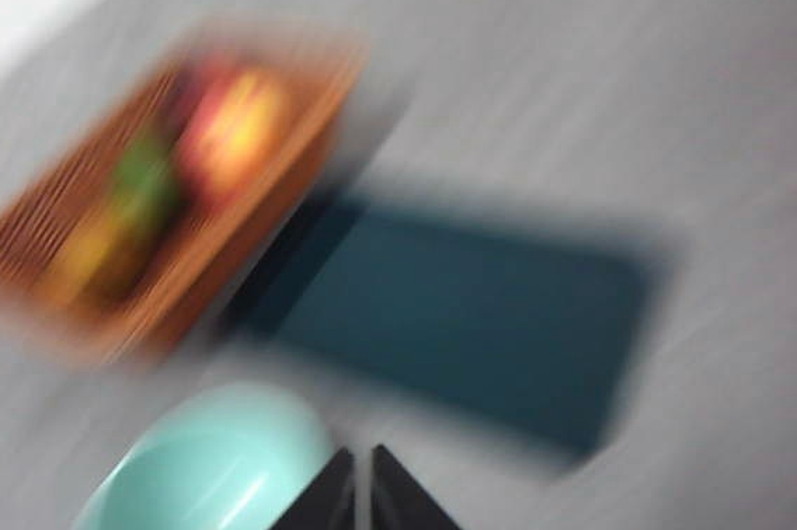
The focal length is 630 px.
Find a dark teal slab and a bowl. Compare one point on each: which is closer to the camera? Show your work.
Dark teal slab: pixel (508, 325), depth ≈ 40.5 cm
Bowl: pixel (197, 492), depth ≈ 35.3 cm
Depths: 35.3 < 40.5
Closer: bowl
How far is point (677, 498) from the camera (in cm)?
32.1
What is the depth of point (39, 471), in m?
0.410
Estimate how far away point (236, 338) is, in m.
0.445
